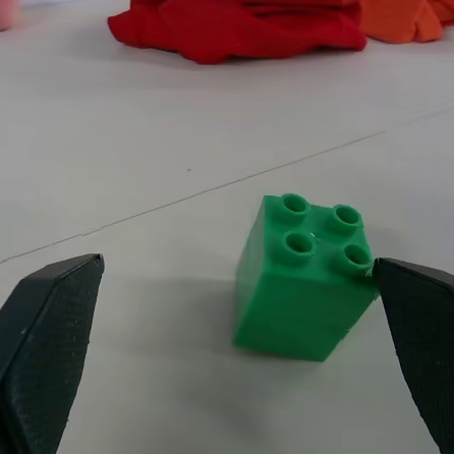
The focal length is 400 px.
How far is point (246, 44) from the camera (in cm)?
30.8
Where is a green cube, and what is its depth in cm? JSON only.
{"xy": [305, 284], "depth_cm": 10.4}
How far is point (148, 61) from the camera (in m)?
0.330
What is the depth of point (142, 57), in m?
0.337
